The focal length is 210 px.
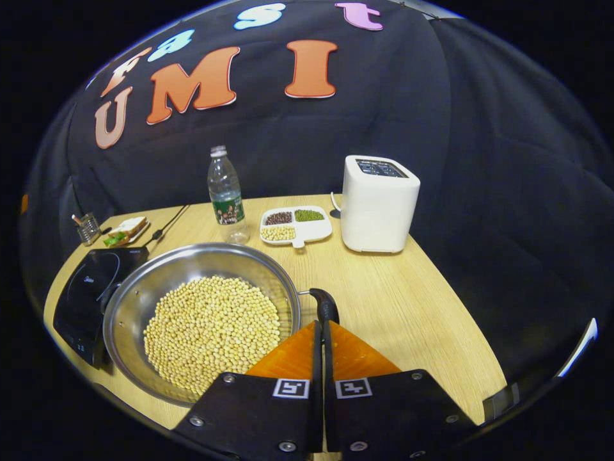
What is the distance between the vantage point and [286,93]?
49.9 centimetres

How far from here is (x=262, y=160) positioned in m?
0.623

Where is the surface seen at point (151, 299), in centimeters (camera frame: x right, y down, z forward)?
(-23.9, 11.5, 22.8)

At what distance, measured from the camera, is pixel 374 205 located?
0.985ft

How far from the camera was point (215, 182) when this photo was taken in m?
0.327

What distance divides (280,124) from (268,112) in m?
0.062

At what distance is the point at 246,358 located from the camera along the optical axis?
0.571ft

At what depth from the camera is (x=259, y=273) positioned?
0.263 meters

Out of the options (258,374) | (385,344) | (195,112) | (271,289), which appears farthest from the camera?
(195,112)

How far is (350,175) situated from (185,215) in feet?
1.615

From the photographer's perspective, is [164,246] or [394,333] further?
[164,246]

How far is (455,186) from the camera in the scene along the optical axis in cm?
57.9

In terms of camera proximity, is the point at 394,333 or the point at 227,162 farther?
the point at 227,162

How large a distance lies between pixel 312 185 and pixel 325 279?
452 millimetres

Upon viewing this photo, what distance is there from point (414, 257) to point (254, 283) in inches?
10.92

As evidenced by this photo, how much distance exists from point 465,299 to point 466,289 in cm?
4.6

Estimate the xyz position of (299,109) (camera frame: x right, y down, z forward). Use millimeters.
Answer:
(-29, -428, 535)

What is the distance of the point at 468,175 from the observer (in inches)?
20.43

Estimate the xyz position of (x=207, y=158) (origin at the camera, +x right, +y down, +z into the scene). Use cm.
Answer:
(-33.8, -27.5, 59.5)

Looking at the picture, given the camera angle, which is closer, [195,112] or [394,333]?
[394,333]

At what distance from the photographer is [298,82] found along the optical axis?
0.478 m

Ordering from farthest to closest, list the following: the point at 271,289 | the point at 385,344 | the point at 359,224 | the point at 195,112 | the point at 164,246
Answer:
the point at 195,112 → the point at 164,246 → the point at 359,224 → the point at 271,289 → the point at 385,344

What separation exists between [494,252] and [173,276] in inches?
33.51
